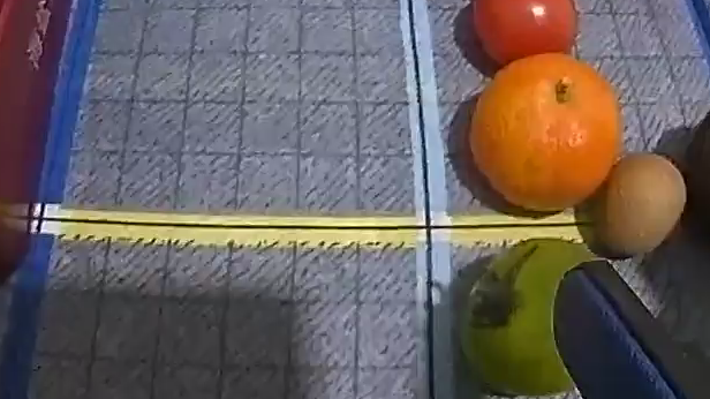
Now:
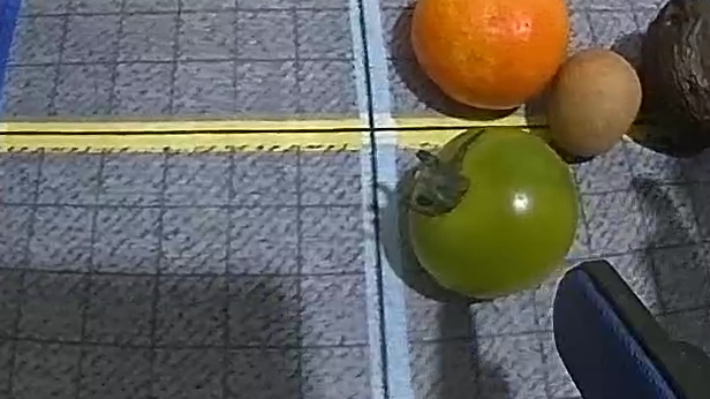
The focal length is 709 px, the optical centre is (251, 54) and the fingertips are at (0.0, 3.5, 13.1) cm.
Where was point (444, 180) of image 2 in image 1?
[500, 294]
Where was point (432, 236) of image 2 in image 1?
[486, 343]
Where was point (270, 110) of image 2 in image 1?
[331, 206]
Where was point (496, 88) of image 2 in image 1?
[549, 192]
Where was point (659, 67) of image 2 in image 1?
[704, 173]
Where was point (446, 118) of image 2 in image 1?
[500, 216]
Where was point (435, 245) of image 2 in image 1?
[487, 350]
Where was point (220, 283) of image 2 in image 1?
[281, 375]
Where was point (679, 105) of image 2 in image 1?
out of view
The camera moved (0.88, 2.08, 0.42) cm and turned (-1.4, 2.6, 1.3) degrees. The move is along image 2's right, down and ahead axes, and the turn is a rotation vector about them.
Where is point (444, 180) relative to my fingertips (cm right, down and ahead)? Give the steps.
In image 1: (500, 294)
Lens distortion: too large to triangulate
Depth ≈ 13.5 cm
Right of the camera ≈ 3.8 cm
Down from the camera ≈ 2.5 cm
From the fingertips = (right, down, depth) - fingertips = (3.8, 2.5, 13.5) - (0.0, 3.5, 13.1) = (3.8, -1.0, 0.4) cm
Would closing now pinch that exact spot? maybe
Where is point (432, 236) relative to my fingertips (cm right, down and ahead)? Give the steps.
In image 1: (486, 343)
Lens distortion: too large to triangulate
Depth ≈ 13.5 cm
Right of the camera ≈ 3.6 cm
Down from the camera ≈ 3.6 cm
From the fingertips = (right, down, depth) - fingertips = (3.6, 3.6, 13.5) - (0.0, 3.5, 13.1) = (3.6, 0.1, 0.4) cm
Would closing now pinch that exact spot? maybe
